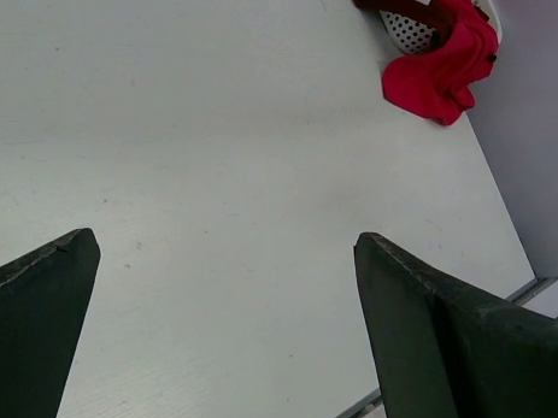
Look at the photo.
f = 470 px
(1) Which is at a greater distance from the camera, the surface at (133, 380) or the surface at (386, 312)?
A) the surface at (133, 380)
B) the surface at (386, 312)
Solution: A
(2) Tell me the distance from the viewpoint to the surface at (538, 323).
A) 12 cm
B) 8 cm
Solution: B
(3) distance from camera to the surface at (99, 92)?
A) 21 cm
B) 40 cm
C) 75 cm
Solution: B
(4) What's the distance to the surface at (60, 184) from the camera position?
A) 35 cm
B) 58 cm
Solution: A
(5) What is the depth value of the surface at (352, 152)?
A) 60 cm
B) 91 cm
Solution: A
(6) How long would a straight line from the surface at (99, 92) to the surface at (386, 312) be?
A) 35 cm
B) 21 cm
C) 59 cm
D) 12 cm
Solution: A
